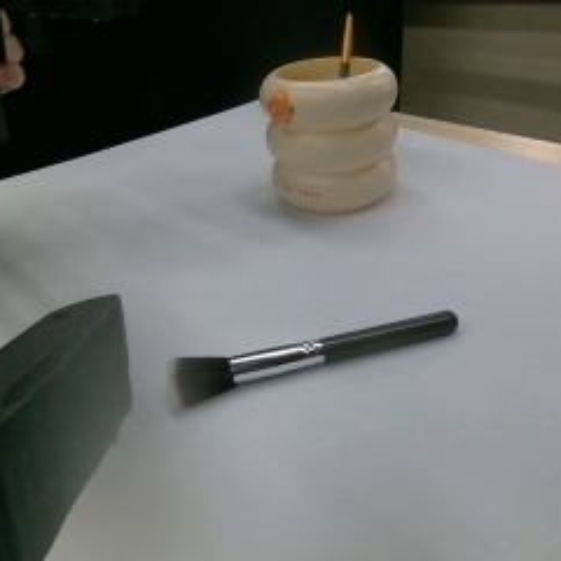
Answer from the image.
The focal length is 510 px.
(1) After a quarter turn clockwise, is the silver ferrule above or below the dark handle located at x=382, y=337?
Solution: above
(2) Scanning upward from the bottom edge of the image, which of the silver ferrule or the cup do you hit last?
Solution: the cup
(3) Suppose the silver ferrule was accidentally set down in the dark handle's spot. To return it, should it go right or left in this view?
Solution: left
